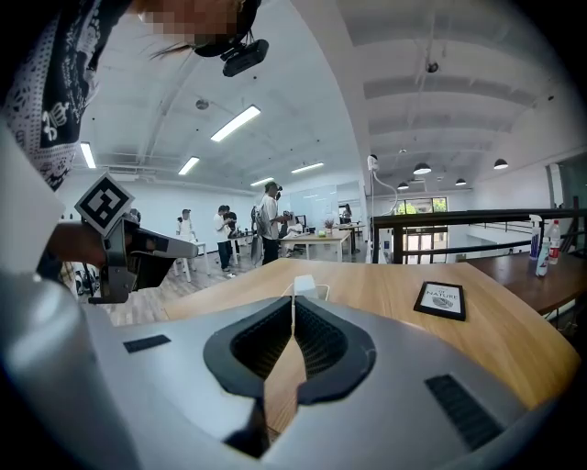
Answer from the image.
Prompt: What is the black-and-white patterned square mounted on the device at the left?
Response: It is a printed square marker, like those used for visual tracking.

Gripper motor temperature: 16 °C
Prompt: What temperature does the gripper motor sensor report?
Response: The gripper motor sensor reports 16 °C.

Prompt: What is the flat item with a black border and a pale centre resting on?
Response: The wooden table

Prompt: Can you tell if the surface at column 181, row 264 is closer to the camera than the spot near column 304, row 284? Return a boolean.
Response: False

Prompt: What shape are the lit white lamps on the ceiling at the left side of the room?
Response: Long, thin strips

